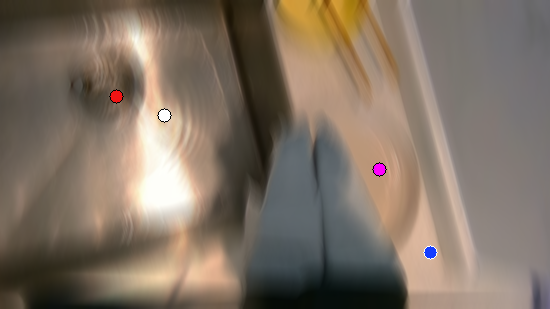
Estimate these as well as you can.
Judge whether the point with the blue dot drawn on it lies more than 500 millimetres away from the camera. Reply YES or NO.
NO

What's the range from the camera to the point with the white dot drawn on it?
About 565 millimetres from the camera.

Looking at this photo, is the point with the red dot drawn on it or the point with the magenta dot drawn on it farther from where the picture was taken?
The point with the red dot drawn on it is deeper.

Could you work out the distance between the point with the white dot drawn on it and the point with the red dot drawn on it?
Estimated: 92 millimetres.

